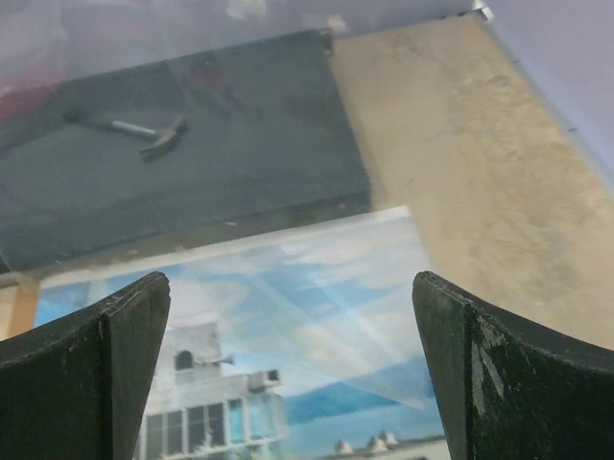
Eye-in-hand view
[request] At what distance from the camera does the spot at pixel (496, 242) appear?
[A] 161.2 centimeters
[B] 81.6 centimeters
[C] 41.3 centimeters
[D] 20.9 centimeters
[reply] C
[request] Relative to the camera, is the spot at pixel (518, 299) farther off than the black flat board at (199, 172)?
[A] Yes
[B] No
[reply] B
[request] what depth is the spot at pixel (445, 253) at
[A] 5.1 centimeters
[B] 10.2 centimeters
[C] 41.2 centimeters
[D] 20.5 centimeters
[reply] C
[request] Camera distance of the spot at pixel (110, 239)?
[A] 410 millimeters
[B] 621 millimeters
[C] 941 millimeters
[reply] A
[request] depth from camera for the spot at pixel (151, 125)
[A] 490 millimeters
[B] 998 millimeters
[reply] A
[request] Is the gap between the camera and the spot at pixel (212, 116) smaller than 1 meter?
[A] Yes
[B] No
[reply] A
